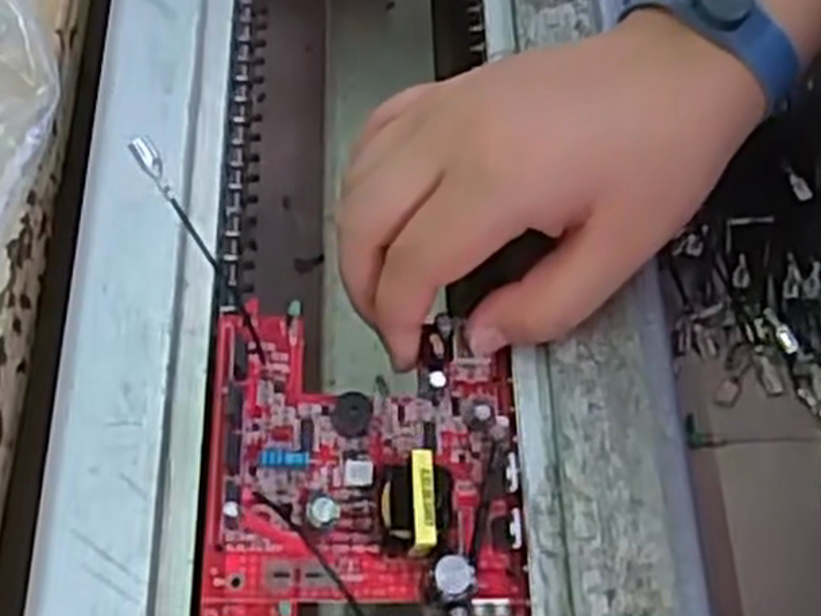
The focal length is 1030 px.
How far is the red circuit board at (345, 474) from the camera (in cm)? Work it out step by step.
Endpoints: (207, 464), (519, 466)
Physical span ≈ 9.4 cm
Span in pixels = √((519 - 207)² + (466 - 464)²) = 312 px
Depth = focal length · physical span / span in pixels = 1030 · 9.4 / 312 = 31.0 cm
